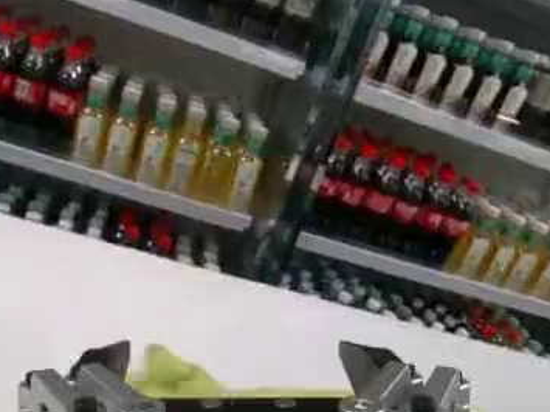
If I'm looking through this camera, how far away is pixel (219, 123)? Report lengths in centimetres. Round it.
115 centimetres
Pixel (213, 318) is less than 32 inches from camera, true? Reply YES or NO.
YES
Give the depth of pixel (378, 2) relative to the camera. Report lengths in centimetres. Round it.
102 centimetres
